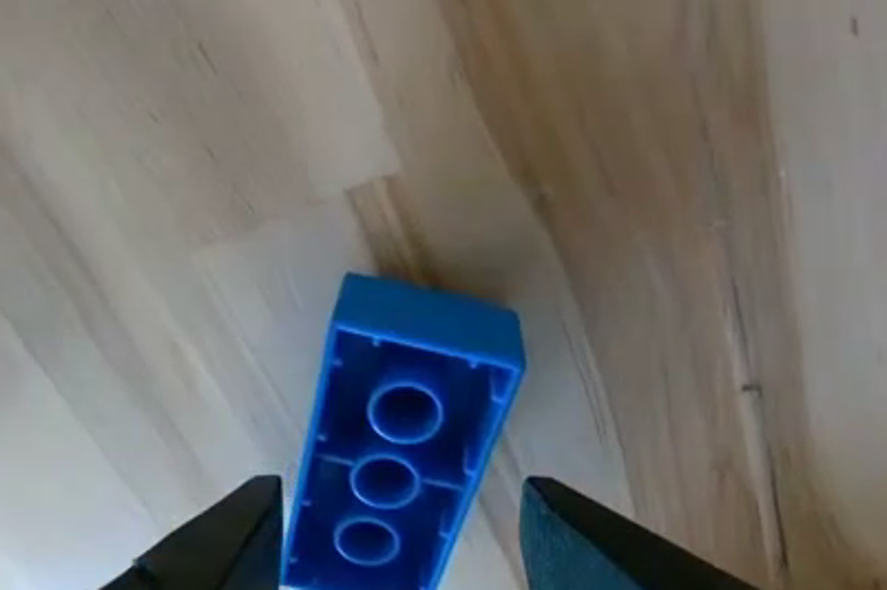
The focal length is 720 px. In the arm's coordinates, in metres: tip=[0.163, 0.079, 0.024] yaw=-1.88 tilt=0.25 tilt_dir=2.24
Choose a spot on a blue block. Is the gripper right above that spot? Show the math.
Blue block: at (397, 445)
Where the gripper would land: (421, 438)
Error right in the image ≈ -0.004 m
Error up in the image ≈ -0.003 m
Image right, in the arm's axes = (cos(yaw), sin(yaw)) = (cos(-1.88), sin(-1.88)) = (-0.304, -0.953)
Image up, in the arm's axes = (-sin(yaw), cos(yaw)) = (0.953, -0.304)
Move = error right × image right + error up × image up = -0.004 × (-0.304, -0.953) + (-0.003) × (0.953, -0.304) = (-0.002, 0.005) m
Goal = tip + move = (0.163, 0.079) + (-0.002, 0.005) = (0.161, 0.084) m
Distance to move = √((-0.002)² + 0.005²) = 0.005 m
Lined up (within 0.02 m)? 0.005 < 0.02, so yes
